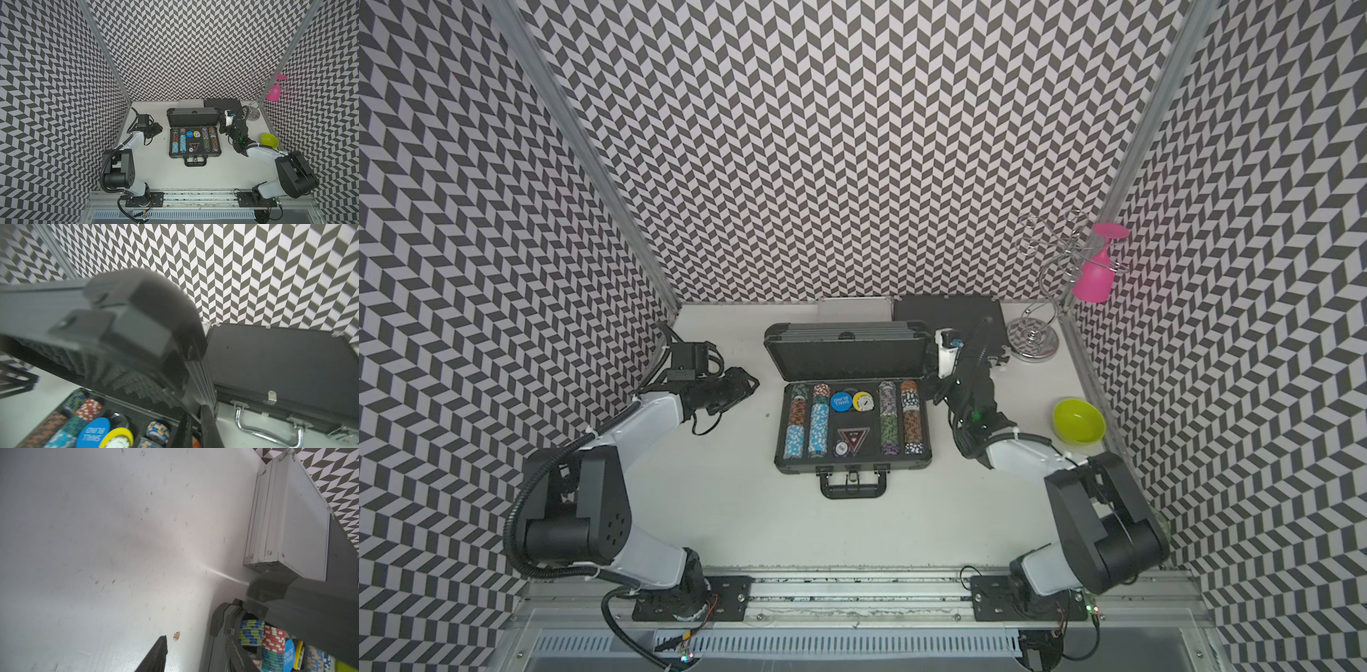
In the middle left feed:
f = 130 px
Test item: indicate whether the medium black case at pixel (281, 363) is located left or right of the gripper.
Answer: Right.
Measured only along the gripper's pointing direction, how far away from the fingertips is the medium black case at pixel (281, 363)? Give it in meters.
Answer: 0.152 m.
